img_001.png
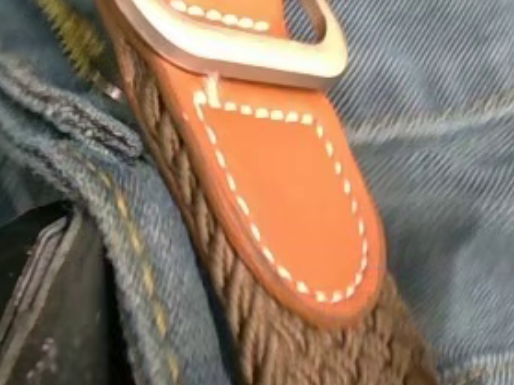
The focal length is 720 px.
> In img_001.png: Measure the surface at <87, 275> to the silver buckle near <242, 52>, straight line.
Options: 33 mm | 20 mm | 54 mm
33 mm
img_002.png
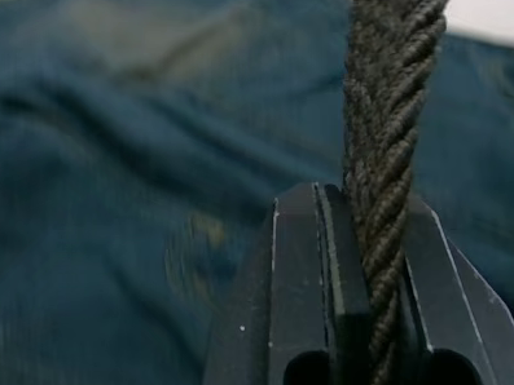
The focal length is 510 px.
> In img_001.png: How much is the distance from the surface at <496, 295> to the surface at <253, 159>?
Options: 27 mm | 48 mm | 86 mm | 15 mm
48 mm
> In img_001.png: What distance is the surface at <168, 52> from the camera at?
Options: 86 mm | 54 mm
86 mm
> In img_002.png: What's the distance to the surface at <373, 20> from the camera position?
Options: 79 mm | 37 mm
79 mm
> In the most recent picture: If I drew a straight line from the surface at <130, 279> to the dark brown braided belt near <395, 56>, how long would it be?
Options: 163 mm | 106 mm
163 mm
